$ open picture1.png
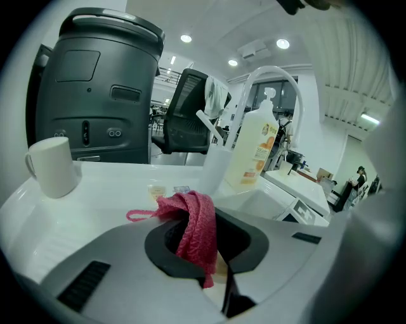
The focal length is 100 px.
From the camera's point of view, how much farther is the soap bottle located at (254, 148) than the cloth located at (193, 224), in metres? 0.148 m
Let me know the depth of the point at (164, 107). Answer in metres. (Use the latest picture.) 4.789 m
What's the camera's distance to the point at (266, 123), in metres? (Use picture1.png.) 0.205 m
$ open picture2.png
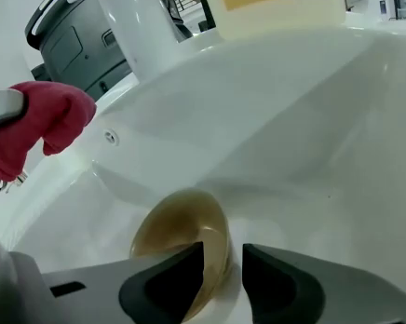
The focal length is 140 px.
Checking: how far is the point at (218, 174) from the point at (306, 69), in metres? 0.102 m
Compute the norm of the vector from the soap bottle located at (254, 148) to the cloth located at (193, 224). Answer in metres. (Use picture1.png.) 0.221 m
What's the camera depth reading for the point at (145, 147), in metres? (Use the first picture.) 0.455 m
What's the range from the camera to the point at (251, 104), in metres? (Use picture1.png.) 5.030 m
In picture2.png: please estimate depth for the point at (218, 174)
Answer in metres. 0.124 m
